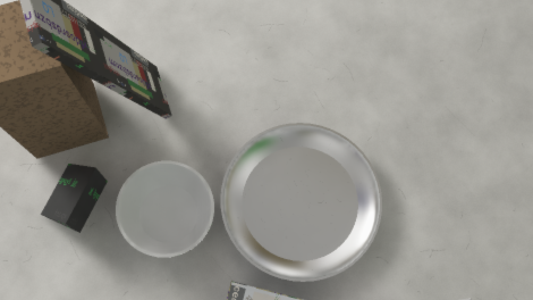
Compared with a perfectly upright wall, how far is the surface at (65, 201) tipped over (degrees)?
41

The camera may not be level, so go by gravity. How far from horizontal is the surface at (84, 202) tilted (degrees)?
89

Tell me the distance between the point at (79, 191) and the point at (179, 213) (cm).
8.7

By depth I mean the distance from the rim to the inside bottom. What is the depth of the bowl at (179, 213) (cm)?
2.5

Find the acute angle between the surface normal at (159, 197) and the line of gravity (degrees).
0

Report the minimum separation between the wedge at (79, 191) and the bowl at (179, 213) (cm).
2.2

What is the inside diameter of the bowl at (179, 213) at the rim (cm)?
7.8

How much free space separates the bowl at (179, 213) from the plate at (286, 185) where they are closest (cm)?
0.8

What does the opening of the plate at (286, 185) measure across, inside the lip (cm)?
13.7

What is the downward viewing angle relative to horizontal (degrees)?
73

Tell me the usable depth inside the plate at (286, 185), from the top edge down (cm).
1.2

